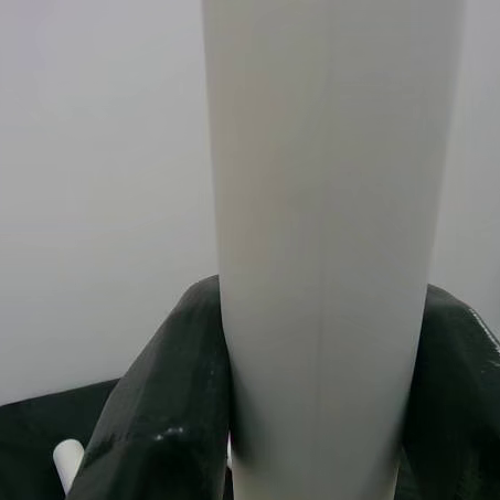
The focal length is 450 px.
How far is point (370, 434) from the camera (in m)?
0.068
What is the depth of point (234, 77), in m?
0.057
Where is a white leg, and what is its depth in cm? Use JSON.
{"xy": [329, 91], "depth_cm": 5.4}
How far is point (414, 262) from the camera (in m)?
0.061
